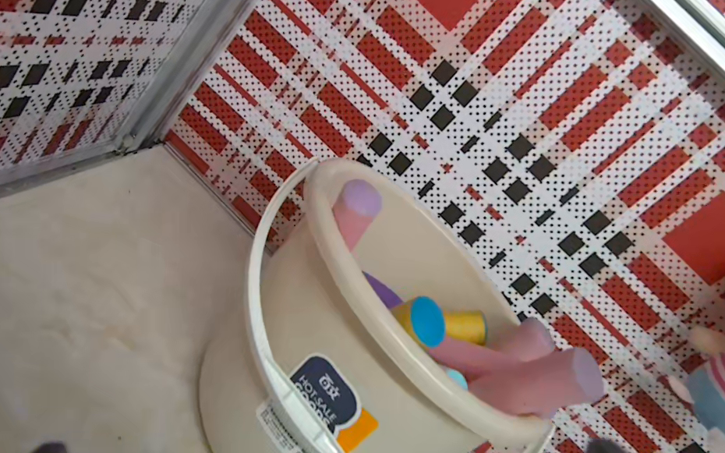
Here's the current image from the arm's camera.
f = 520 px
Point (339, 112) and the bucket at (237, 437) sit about 350 mm from each other.
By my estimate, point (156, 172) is 542 mm from the camera.
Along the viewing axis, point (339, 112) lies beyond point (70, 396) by 260 mm.
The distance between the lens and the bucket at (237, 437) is 347 mm.
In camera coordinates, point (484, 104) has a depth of 557 mm.
